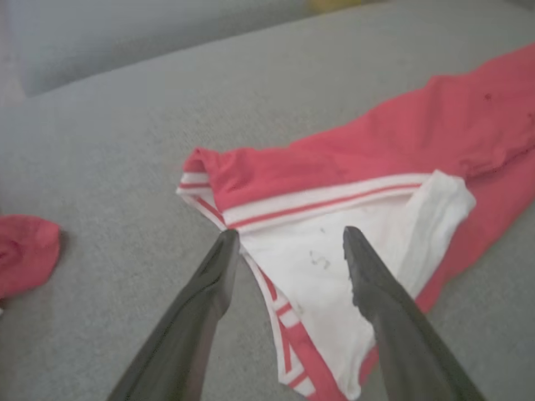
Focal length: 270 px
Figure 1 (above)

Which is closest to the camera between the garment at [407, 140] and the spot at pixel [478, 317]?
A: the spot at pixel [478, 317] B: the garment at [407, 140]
A
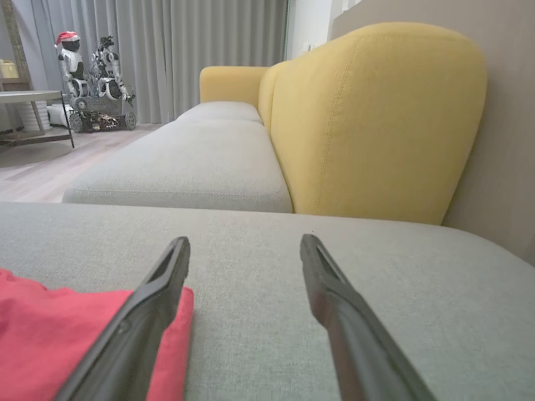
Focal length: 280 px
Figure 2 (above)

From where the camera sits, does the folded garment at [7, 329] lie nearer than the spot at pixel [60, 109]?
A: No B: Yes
B
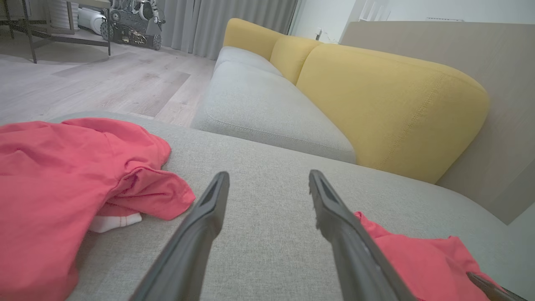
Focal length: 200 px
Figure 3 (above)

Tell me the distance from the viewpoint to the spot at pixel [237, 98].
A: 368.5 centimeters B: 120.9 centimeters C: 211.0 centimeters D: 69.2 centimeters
D
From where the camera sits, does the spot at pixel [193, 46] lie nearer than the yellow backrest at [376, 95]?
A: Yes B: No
B
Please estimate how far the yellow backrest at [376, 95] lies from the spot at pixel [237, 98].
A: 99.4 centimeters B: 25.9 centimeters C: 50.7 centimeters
C
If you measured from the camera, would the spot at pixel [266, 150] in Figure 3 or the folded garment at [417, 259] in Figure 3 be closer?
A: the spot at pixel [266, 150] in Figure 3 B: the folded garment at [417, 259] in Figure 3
B
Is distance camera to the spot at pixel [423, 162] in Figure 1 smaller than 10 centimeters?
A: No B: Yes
A
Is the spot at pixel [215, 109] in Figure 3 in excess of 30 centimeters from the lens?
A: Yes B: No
A
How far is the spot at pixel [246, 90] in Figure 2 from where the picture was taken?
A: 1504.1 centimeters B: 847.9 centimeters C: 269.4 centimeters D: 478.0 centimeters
C
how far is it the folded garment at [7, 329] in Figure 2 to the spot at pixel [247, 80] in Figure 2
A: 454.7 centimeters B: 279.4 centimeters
B
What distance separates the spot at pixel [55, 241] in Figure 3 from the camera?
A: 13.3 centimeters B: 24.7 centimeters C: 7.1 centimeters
A
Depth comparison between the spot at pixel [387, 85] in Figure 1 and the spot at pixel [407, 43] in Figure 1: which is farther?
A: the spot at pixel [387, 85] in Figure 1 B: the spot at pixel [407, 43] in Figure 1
B
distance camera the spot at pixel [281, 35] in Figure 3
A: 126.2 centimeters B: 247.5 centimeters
B
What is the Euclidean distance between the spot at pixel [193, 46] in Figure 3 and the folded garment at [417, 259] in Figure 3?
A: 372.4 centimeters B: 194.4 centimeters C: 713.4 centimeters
A
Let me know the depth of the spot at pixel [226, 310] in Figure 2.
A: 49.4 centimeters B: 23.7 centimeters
B
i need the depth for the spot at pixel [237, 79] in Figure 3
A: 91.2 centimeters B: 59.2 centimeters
A
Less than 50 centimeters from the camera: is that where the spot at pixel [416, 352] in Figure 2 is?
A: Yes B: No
A
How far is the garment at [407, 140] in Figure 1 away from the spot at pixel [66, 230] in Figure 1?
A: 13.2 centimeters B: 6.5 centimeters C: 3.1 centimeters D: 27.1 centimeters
D
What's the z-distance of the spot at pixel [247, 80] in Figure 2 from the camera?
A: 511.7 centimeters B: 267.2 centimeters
B
